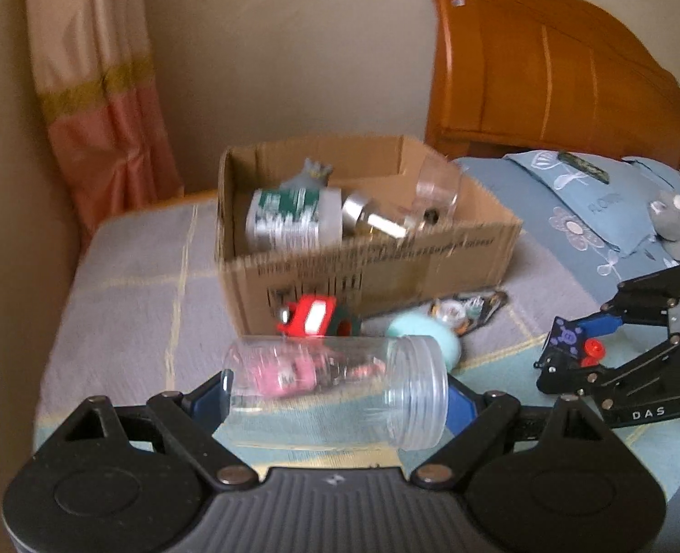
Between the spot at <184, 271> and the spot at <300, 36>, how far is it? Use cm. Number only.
73.9
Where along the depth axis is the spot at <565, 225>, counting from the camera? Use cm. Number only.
63.2
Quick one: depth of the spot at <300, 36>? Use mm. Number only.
717
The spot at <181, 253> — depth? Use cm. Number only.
33.6
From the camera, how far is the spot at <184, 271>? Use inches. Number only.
12.5
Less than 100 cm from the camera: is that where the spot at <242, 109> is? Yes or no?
Yes.
